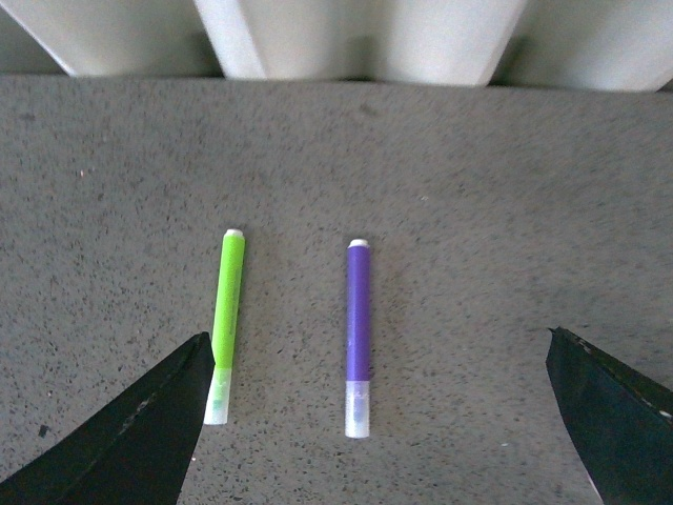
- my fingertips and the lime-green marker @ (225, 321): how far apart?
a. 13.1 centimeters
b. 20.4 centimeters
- b
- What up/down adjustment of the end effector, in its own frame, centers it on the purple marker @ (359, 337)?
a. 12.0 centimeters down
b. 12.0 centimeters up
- a
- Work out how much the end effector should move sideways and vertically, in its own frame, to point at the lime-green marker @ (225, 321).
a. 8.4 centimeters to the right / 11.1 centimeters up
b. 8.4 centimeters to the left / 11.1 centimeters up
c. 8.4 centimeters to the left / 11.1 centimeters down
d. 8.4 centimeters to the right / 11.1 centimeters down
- c
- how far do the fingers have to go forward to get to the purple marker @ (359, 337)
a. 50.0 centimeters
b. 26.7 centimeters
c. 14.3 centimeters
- c
